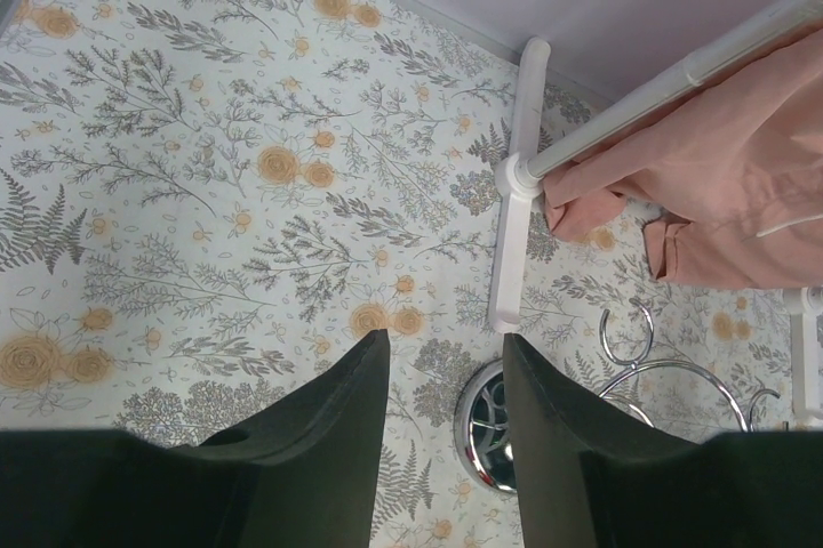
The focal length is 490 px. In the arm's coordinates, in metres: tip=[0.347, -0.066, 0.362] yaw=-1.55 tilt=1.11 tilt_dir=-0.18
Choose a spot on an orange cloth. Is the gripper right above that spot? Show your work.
Orange cloth: at (800, 143)
Spot straight below the gripper: (311, 364)
Offset right in the picture ≈ 0.342 m
Offset up in the picture ≈ 0.175 m
Picture right, in the arm's axes = (cos(yaw), sin(yaw)) = (cos(-1.55), sin(-1.55)) = (0.021, -1.000)
Picture up, in the arm's axes = (-sin(yaw), cos(yaw)) = (1.000, 0.021)
Move = offset right × picture right + offset up × picture up = 0.342 × (0.021, -1.000) + 0.175 × (1.000, 0.021) = (0.182, -0.338) m
Goal = tip + move = (0.347, -0.066) + (0.182, -0.338) = (0.529, -0.404) m
Length of the move = √(0.182² + (-0.338)²) = 0.384 m
Lined up (within 0.02 m)? 0.384 ≥ 0.02, so no
